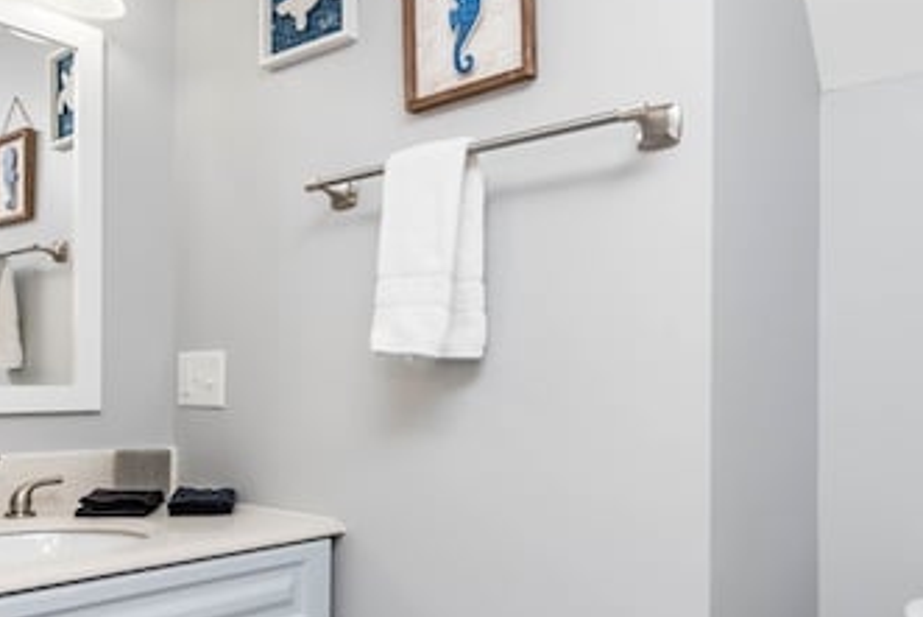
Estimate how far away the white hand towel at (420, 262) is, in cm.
128.1
